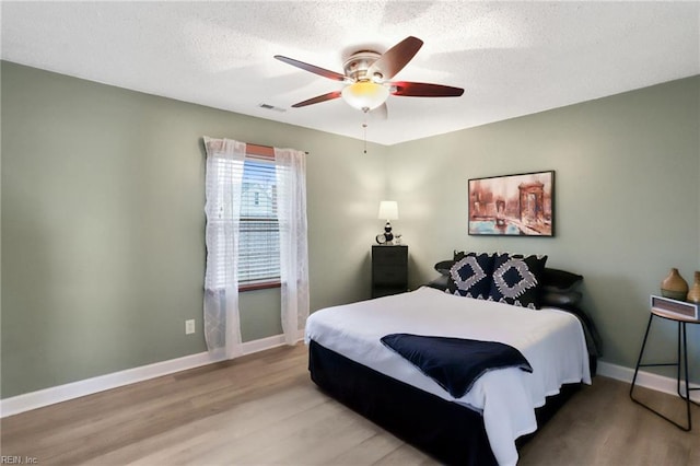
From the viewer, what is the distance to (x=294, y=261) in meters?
3.71

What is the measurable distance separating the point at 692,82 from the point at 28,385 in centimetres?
545

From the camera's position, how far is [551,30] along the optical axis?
196 centimetres

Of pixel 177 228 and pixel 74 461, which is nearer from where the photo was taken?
pixel 74 461

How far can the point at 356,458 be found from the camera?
6.19 ft

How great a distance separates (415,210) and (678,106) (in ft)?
8.68

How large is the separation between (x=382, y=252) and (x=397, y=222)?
28.6 inches

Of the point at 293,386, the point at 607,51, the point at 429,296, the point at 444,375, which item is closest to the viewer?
the point at 444,375

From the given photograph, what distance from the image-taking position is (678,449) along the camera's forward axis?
1.96 m

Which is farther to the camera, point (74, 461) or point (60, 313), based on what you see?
point (60, 313)

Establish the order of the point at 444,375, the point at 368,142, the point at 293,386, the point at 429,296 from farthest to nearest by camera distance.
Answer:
the point at 368,142 → the point at 429,296 → the point at 293,386 → the point at 444,375

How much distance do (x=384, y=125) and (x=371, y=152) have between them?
83 cm

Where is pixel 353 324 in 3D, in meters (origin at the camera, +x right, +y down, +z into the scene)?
(0.03, 0.67, 2.46)

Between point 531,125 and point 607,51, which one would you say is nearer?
point 607,51

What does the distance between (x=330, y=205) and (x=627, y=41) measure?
3008 millimetres

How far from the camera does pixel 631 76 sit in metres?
2.56

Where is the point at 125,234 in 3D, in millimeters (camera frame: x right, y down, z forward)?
(-1893, 14, 2811)

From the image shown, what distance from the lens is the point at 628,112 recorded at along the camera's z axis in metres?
2.84

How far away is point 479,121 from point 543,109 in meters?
0.62

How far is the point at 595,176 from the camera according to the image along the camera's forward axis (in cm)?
303

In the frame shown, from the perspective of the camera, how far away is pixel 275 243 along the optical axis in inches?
145

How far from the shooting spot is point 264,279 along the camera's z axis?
3.62 m

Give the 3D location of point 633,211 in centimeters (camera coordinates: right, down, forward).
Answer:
(240, -18, 282)
